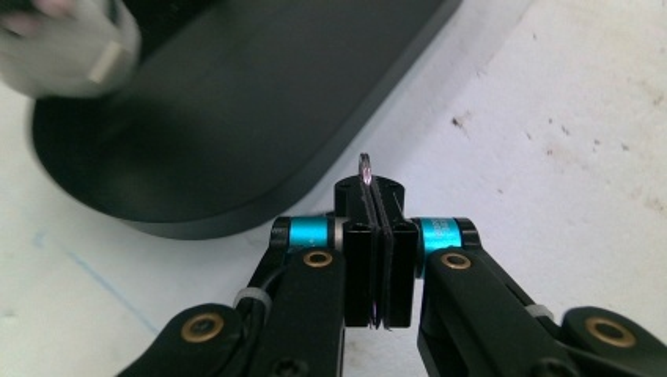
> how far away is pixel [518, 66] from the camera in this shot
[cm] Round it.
20
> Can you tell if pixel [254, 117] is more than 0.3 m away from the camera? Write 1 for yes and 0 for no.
0
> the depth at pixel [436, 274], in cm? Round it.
7
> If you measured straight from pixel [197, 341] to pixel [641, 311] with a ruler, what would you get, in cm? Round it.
18
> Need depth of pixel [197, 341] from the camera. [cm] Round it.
5
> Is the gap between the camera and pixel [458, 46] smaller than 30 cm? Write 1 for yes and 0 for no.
1
